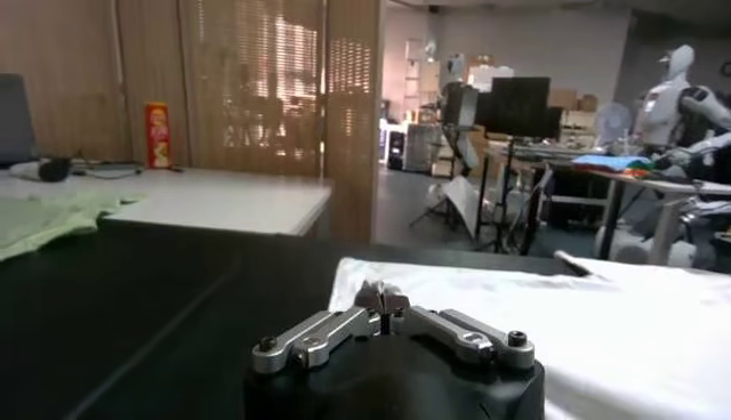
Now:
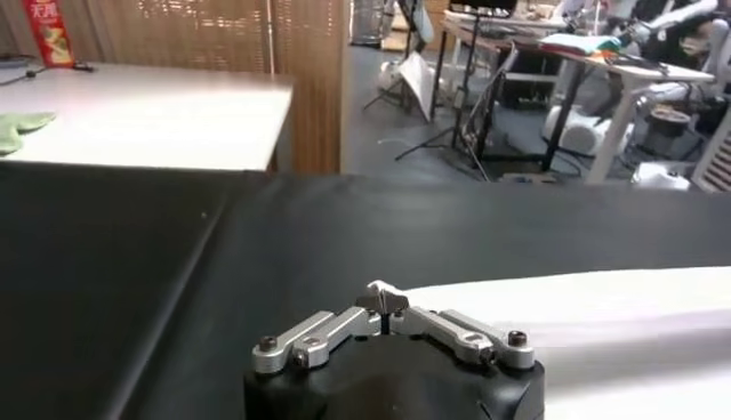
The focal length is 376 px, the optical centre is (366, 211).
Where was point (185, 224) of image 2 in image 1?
[221, 262]
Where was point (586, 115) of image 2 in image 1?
[639, 235]
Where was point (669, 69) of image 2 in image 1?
[704, 184]
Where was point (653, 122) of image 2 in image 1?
[718, 244]
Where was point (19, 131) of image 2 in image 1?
[121, 202]
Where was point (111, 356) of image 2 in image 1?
[143, 330]
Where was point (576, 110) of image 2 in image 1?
[627, 230]
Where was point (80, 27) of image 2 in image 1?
[180, 144]
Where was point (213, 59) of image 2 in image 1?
[275, 168]
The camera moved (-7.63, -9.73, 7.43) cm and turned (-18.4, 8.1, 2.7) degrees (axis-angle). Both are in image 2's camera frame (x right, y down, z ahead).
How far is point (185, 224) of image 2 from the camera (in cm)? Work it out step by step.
Match in image 1: (221, 262)
Lens distortion: small
With the camera's turn undone = (221, 262) rotated by (18.4, -8.1, -2.7) degrees = (154, 148)
Shift in y = 148 − 224 = -76 px
Pixels from centre = 148 − 211 = -63 px
Depth = (focal length × move down − pixels from centre × move ahead) ÷ shift = (376 × (-9.73) − (-63) × 7.43) ÷ (-76) = (-3658.48 − (-468.09)) ÷ (-76) = -3190.39 ÷ (-76) = 42.0 cm
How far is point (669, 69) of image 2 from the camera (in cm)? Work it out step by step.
Match in image 1: (704, 184)
Lens distortion: small
With the camera's turn undone = (704, 184) rotated by (18.4, -8.1, -2.7) degrees = (636, 51)
Shift in x = 636 − 669 = -33 px
Pixels from centre = 636 − 366 = 270 px
Depth = (focal length × move right − pixels from centre × move ahead) ÷ shift = (376 × (-7.63) − 270 × 7.43) ÷ (-33) = (-2868.88 − 2006.1) ÷ (-33) = -4874.98 ÷ (-33) = 147.7 cm
